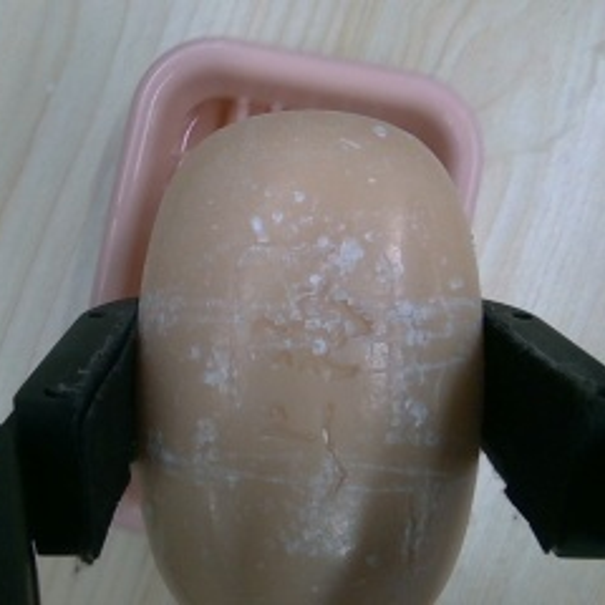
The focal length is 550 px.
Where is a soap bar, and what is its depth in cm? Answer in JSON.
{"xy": [311, 298], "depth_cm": 7.6}
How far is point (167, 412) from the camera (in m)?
0.080
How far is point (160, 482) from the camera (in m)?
0.081
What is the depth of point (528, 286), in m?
0.157
